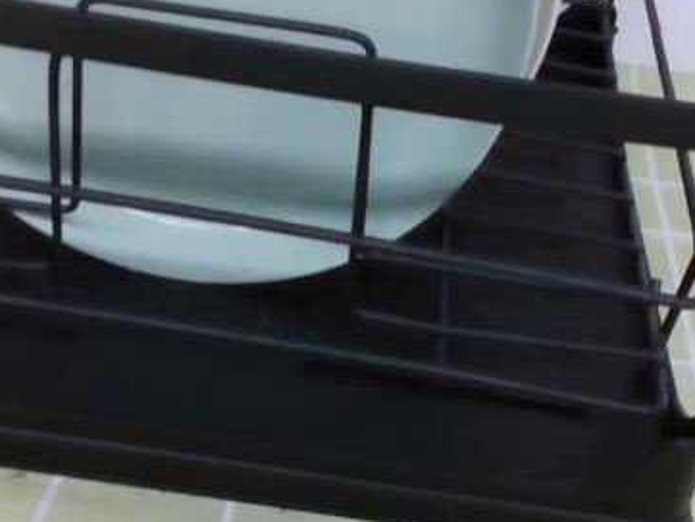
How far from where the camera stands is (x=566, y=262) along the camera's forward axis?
41.2cm

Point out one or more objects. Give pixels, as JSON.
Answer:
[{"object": "plate", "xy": [222, 27]}]

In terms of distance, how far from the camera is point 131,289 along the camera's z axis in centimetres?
36.8

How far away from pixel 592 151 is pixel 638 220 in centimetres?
5.1

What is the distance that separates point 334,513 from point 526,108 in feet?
0.404

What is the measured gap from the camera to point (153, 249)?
1.223ft

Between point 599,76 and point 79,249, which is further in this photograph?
point 599,76

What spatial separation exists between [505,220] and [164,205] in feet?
0.453

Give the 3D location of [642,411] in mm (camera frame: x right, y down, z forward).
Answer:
(87, 44, 346)

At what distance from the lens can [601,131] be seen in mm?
277

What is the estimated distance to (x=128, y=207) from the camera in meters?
0.342

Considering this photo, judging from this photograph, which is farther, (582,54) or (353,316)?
(582,54)

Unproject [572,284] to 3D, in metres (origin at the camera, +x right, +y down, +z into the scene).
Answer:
(0.066, 0.007, 0.348)

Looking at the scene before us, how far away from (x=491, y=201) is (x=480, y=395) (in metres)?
0.104

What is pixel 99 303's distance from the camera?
1.186ft

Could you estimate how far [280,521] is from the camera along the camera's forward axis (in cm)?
31.5

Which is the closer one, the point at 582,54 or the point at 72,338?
the point at 72,338

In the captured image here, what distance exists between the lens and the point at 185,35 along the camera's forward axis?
27.1 cm
